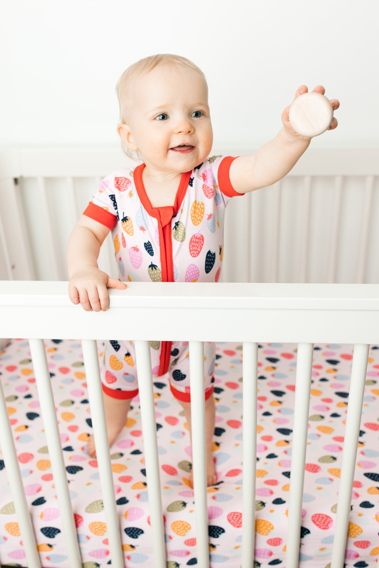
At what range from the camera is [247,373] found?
52 centimetres

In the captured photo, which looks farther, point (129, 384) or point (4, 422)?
point (129, 384)

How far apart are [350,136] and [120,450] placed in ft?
3.04

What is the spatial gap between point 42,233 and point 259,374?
724 mm

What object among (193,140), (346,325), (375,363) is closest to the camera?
(346,325)

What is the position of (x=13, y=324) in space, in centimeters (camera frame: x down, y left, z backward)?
(5, 20, -53)

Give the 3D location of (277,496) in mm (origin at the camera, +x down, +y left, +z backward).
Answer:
(318, -132, -709)

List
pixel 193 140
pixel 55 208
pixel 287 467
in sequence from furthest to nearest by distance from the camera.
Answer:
pixel 55 208 > pixel 287 467 > pixel 193 140

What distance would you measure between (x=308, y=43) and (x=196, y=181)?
65 cm

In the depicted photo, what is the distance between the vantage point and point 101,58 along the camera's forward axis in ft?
3.85

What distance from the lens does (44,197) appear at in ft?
3.90

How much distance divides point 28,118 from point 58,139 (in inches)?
3.7

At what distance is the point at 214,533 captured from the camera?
0.67m

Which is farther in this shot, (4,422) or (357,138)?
(357,138)

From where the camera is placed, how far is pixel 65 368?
1.05 metres

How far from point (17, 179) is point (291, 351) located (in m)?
0.82

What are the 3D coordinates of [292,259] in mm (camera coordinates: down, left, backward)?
(-67, -285, -1312)

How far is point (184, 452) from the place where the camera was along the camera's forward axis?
82cm

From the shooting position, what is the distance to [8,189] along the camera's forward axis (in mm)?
1176

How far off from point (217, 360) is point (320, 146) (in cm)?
57

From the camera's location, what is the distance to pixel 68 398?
96cm

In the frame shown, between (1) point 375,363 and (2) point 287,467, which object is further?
(1) point 375,363

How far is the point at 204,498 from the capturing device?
59 cm
